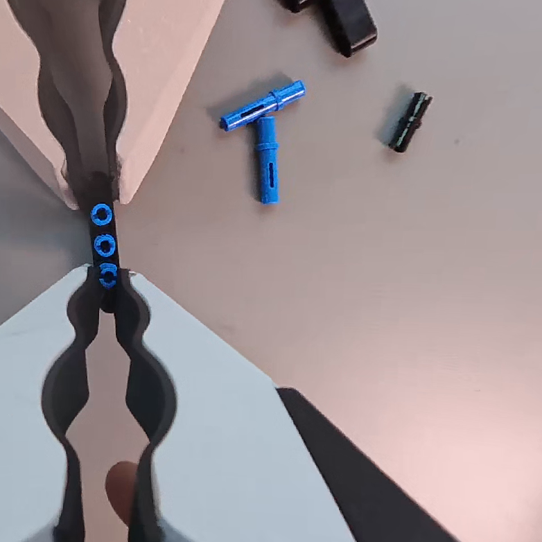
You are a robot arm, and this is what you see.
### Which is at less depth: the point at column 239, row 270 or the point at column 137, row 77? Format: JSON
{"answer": "point at column 137, row 77"}

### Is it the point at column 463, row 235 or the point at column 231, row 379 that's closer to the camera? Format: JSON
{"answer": "point at column 231, row 379"}

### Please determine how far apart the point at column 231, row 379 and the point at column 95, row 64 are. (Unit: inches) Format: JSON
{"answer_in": 4.1}

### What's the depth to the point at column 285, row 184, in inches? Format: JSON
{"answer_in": 6.9}

